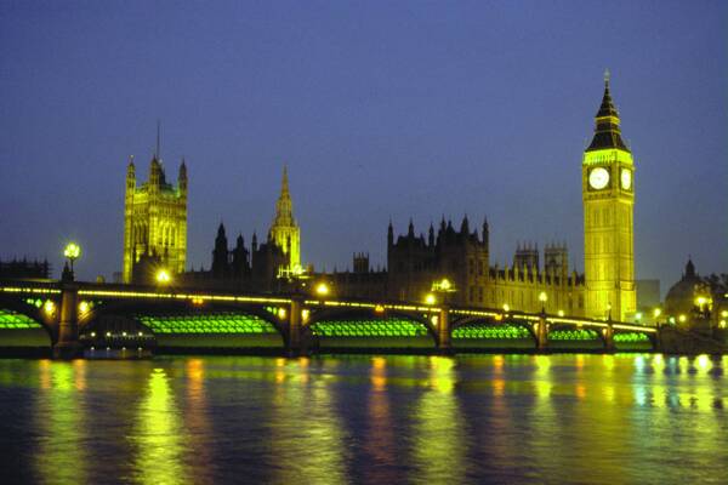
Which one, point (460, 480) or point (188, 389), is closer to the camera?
point (460, 480)

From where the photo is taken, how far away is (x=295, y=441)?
23.7 meters

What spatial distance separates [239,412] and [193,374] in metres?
26.7

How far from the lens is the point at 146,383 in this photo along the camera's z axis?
45.6 metres

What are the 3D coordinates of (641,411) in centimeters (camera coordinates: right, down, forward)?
(829, 506, 3253)

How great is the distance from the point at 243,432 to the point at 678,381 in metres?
34.2

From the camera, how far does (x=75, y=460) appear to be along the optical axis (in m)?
20.2

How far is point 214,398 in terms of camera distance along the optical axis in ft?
121

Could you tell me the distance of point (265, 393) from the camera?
132ft

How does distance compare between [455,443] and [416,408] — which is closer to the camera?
[455,443]

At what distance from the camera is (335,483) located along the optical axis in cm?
1803

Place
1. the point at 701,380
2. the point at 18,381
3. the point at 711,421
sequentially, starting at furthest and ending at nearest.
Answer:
1. the point at 701,380
2. the point at 18,381
3. the point at 711,421

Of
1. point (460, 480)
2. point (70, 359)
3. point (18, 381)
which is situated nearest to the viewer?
point (460, 480)

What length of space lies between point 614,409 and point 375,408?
7.37 m

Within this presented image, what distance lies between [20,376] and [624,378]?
98.2ft

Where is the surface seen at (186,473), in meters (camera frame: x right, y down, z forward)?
(-3.08, 4.00, 18.83)

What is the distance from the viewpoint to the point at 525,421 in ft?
95.1

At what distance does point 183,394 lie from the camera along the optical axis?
126ft

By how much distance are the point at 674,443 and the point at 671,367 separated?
55.5m

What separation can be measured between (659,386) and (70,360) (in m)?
42.7

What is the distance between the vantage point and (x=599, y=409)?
33.4 m

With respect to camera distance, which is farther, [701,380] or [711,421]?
[701,380]

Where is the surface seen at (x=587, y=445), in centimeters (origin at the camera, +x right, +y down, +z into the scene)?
(476, 432, 2316)
